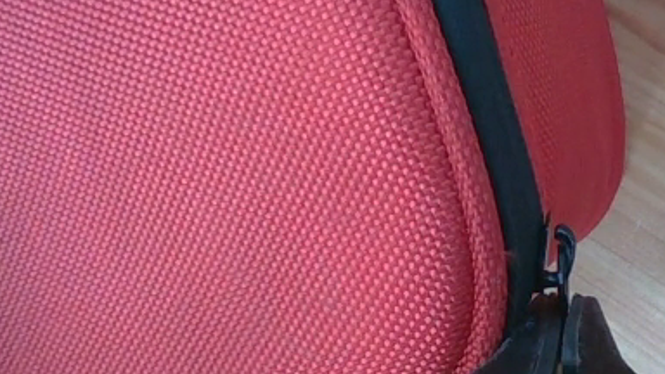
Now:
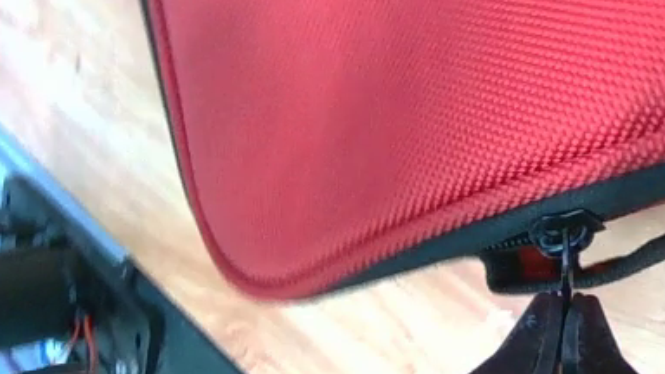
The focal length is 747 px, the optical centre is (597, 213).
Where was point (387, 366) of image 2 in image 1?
out of view
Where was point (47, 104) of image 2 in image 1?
out of view
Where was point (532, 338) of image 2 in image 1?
on the gripper
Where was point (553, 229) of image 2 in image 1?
moved
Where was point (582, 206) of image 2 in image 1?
moved
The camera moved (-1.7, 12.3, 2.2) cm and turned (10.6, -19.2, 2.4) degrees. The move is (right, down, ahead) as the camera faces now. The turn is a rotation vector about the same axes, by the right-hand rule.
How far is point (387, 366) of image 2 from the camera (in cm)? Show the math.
In image 1: out of view, so can't triangulate
Depth ≈ 31.3 cm
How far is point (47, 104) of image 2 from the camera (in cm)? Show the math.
In image 1: out of view, so can't triangulate
Depth ≈ 47.2 cm
